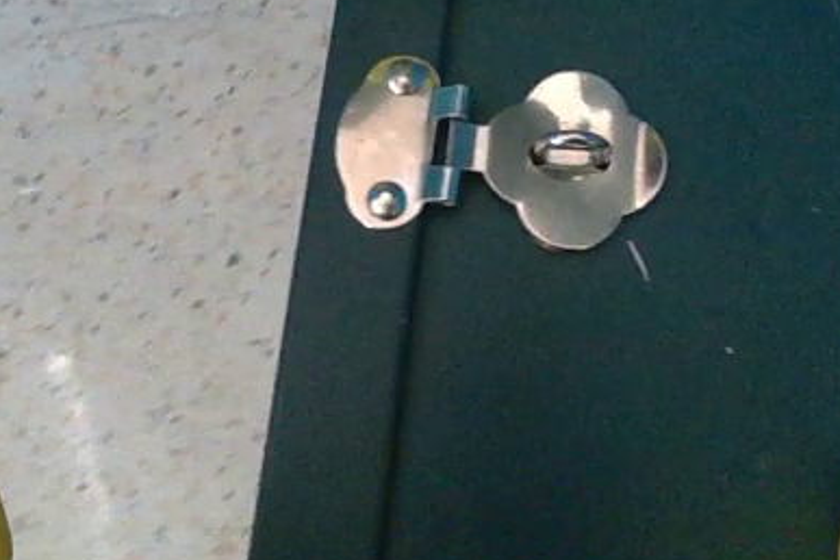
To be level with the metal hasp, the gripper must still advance thirty-one millimetres.
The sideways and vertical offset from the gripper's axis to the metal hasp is seventeen millimetres to the right and twenty-nine millimetres up.
